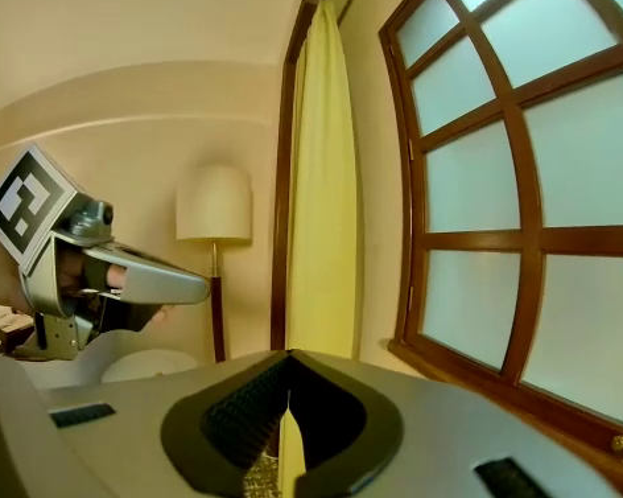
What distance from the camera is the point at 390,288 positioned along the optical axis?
0.596 meters

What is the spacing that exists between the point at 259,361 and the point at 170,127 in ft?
5.729

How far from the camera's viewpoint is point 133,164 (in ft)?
3.435

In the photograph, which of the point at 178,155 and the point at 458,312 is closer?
the point at 458,312

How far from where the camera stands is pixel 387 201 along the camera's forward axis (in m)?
0.621

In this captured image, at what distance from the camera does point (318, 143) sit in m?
0.557

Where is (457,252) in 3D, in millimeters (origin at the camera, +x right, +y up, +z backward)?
(331, -10, -405)

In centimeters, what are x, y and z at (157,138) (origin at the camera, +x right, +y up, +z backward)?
(-112.2, 83.0, -110.1)

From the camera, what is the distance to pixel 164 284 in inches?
4.78

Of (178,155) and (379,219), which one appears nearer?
(379,219)

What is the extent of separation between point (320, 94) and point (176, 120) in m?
1.285

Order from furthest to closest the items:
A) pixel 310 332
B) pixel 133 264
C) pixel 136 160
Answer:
1. pixel 136 160
2. pixel 310 332
3. pixel 133 264

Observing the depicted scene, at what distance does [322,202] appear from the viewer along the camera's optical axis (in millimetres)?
564

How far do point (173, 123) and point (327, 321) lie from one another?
1682 mm

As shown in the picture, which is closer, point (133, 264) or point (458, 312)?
point (133, 264)

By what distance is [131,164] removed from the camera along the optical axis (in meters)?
1.039

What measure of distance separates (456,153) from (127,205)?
1770 millimetres

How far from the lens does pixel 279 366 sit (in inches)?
3.70

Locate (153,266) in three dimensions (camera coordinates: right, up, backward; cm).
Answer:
(-11.2, -1.3, -11.7)

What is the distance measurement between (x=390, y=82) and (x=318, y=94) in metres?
0.262

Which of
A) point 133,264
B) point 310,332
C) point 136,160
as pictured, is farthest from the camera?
point 136,160

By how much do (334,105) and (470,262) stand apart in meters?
0.595

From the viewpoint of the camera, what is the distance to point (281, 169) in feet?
2.784
